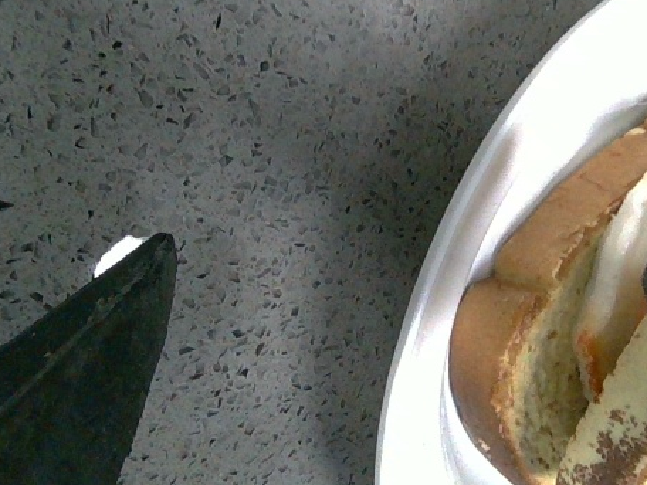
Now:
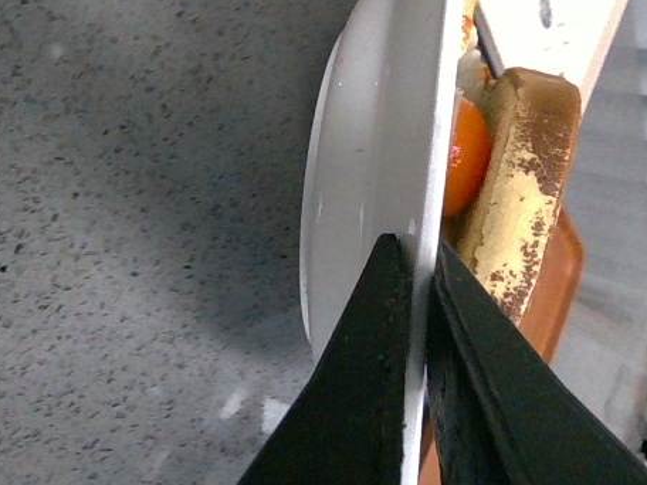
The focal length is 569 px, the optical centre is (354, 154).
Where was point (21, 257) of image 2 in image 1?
[261, 357]
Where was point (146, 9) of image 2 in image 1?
[392, 58]
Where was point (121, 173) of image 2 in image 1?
[363, 254]
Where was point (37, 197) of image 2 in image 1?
[277, 290]
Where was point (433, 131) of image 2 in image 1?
moved
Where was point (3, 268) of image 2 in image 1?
[243, 371]
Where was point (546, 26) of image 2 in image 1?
out of view
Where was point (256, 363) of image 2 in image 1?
hidden
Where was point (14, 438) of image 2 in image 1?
out of view
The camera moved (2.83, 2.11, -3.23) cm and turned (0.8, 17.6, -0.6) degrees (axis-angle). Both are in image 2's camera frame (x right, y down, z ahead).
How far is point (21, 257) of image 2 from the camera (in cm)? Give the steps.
In image 1: (261, 357)
Lens distortion: small
Without the rotation = (261, 357) rotated by (-0.8, -17.6, 0.6) degrees = (62, 386)
Shift in y = 386 - 257 = 129 px
Pixels from centre = 386 - 154 = 232 px
Depth = (focal length * move down - pixels from centre * move ahead) / shift = (569 * 2.11 - 232 * (-3.23)) / 129 = (1200.59 - (-749.36)) / 129 = 1949.95 / 129 = 15.1 cm
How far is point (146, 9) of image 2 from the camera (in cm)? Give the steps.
In image 1: (392, 58)
Lens distortion: small
Without the rotation = (392, 58) rotated by (-0.8, -17.6, 0.6) degrees = (216, 63)
Shift in x = 216 - 146 = 70 px
Pixels from centre = 216 - 354 = -138 px
Depth = (focal length * move right - pixels from centre * move ahead) / shift = (569 * 2.83 - (-138) * (-3.23)) / 70 = (1610.27 - 445.74) / 70 = 1164.53 / 70 = 16.6 cm
